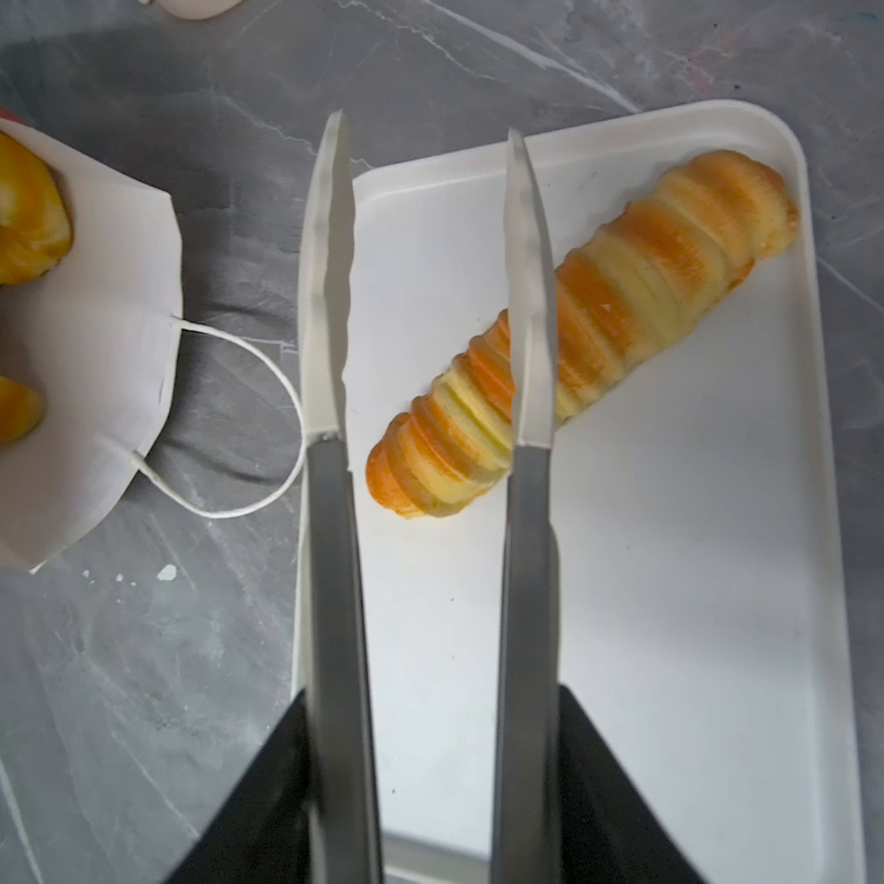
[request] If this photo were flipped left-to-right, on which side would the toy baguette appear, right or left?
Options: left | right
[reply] left
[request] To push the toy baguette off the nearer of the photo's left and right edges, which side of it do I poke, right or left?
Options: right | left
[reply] left
